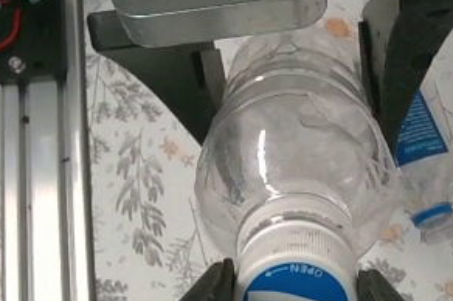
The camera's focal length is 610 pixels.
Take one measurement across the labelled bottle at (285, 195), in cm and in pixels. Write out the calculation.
Real size ≈ 6.3 cm
Opposite edges: (205, 223), (392, 160)
Apparent size = sqrt((392 - 205)^2 + (223 - 160)^2) = 197 px
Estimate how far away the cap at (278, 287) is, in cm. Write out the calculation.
Real size ≈ 2.7 cm
Opposite edges: (236, 287), (356, 287)
Apparent size = 356 - 236 = 120 px
Distance = focal length * real size / apparent size = 610 * 2.7 / 120 = 13.7 cm
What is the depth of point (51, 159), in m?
0.468
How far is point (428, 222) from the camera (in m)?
0.441
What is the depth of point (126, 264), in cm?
44.3
